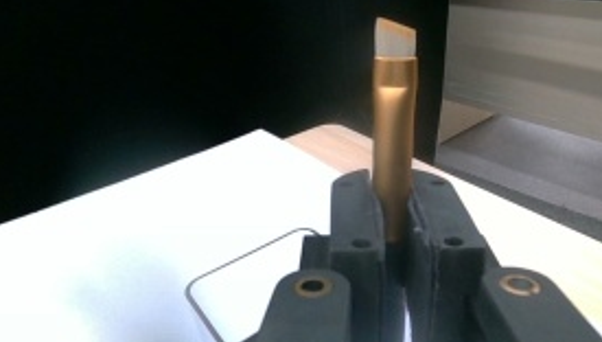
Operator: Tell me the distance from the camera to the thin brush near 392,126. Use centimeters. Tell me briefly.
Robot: Close to 8.8 cm.
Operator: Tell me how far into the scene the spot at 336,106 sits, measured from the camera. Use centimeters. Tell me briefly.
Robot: 111.9 cm.
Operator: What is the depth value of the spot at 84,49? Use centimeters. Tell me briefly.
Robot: Somewhere near 79.0 cm.
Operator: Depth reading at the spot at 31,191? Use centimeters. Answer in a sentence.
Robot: I'd say 80.7 cm.
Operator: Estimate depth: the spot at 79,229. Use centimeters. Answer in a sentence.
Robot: The depth is 43.4 cm.
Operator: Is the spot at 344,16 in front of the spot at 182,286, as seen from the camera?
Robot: No.
